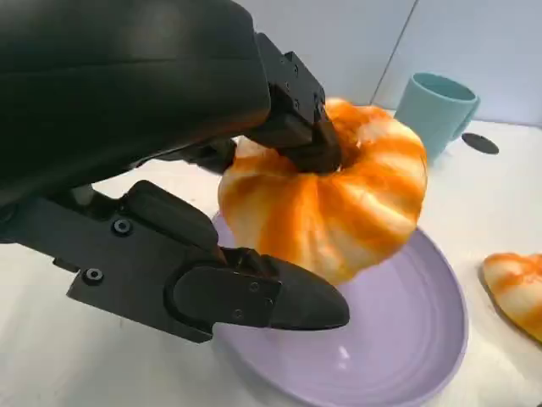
Input: Which has the lower depth value, the surface at (447, 285) or the teal mug at (434, 109)?
a) the teal mug at (434, 109) b) the surface at (447, 285)
Output: b
Input: Which has the lower depth value, the surface at (499, 87) or the surface at (175, 360)?
a) the surface at (175, 360) b) the surface at (499, 87)
Output: a
Input: Which has the lower depth value, the surface at (458, 67) or the purple plate at (406, 357)?
a) the surface at (458, 67) b) the purple plate at (406, 357)
Output: b
Input: Which has the lower depth value, the surface at (451, 164) or the surface at (222, 379)?
a) the surface at (222, 379) b) the surface at (451, 164)
Output: a
